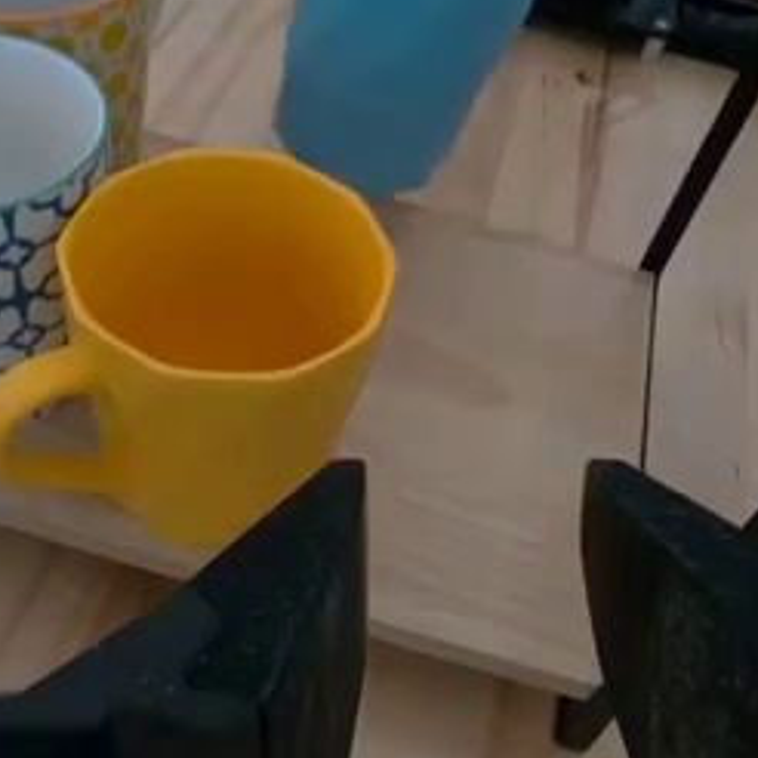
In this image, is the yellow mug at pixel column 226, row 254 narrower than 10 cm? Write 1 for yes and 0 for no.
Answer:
1
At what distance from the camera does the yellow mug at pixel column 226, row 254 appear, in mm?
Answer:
301
